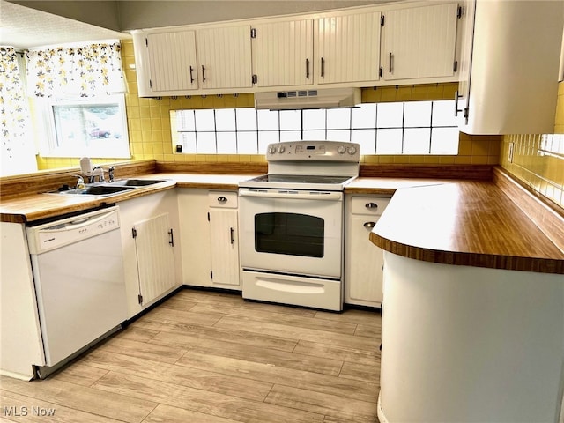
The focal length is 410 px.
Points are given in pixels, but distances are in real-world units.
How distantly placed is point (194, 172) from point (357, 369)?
233 cm

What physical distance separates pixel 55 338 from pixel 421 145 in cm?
283

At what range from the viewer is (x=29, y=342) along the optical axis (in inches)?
84.1

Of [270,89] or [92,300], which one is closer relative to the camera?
[92,300]

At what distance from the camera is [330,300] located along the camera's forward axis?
2.89 m

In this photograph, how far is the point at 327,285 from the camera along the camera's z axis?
289cm

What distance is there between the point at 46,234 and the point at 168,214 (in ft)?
3.70

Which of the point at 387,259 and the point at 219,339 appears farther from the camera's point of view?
the point at 219,339

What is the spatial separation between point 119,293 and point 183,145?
1.79 metres

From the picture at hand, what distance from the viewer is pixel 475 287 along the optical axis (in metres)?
1.30

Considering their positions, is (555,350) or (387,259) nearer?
(555,350)

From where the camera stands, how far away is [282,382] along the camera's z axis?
6.98 ft

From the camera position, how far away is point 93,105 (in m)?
4.21

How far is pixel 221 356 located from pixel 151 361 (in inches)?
15.8

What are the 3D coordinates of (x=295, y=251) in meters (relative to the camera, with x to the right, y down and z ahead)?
(0.10, 0.29, 2.94)

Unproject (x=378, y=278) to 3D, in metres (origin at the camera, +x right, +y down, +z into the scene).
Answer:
(0.67, 0.47, 2.81)

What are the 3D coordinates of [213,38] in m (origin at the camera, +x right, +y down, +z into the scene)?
(-0.54, -1.37, 3.21)

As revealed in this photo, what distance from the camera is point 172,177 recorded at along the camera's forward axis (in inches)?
136

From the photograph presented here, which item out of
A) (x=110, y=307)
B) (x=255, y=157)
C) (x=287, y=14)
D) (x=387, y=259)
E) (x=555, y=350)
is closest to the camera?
(x=555, y=350)

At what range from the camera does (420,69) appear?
276 centimetres

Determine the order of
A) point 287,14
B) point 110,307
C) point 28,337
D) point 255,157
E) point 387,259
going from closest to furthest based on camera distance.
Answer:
1. point 387,259
2. point 28,337
3. point 110,307
4. point 287,14
5. point 255,157

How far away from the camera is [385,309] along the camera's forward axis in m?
1.69

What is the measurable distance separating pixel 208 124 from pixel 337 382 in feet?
8.59
